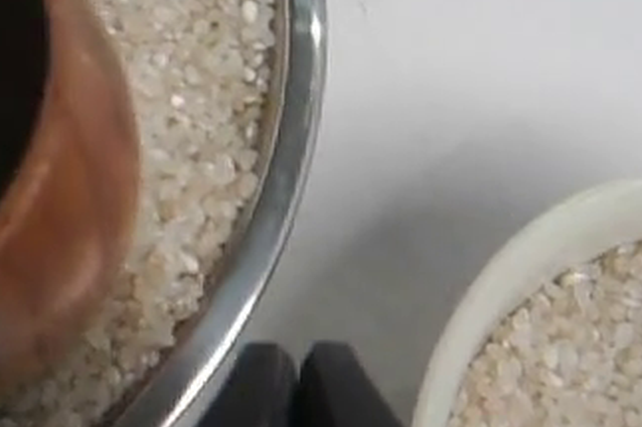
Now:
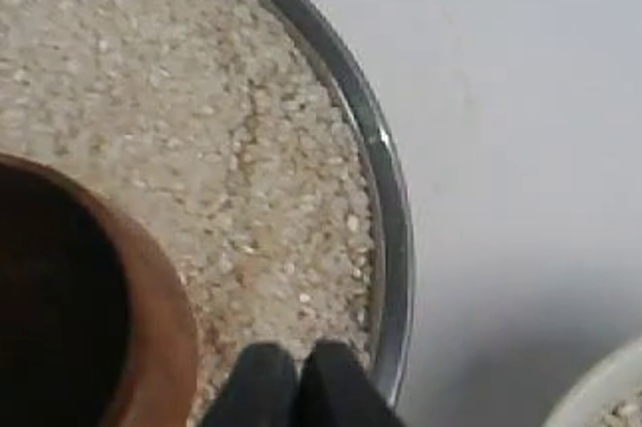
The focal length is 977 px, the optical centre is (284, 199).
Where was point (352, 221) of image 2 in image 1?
[249, 8]
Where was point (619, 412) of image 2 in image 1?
[563, 280]
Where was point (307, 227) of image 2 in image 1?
[188, 11]
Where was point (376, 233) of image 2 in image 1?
[279, 27]
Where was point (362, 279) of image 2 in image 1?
[256, 83]
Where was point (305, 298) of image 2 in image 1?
[178, 102]
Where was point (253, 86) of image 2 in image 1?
out of view
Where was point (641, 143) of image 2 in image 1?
out of view
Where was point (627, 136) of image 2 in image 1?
out of view
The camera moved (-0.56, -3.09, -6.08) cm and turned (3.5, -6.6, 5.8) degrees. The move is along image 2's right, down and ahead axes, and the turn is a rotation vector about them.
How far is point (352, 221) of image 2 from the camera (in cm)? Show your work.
Same point in image 1: (249, 8)
Lens distortion: small
Without the rotation = (249, 8) rotated by (-3.5, 6.6, -5.8) degrees = (345, 68)
Disparity in y = 68 - 221 = -153 px
Pixels from centre = 68 - 199 = -131 px
Depth = (focal length × move down - pixels from centre × move ahead) / disparity = (977 × (-3.09) - (-131) × (-6.08)) / (-153) = (-3018.93 - 796.48) / (-153) = -3815.41 / (-153) = 24.9 cm
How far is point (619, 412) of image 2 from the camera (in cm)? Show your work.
Same point in image 1: (563, 280)
Lens distortion: small
Without the rotation = (563, 280) rotated by (-3.5, 6.6, -5.8) degrees = (702, 309)
Disparity in y = 309 - 412 = -103 px
Pixels from centre = 309 - 199 = 110 px
Depth = (focal length × move down - pixels from centre × move ahead) / disparity = (977 × (-3.09) - 110 × (-6.08)) / (-103) = (-3018.93 - (-668.8)) / (-103) = -2350.13 / (-103) = 22.8 cm
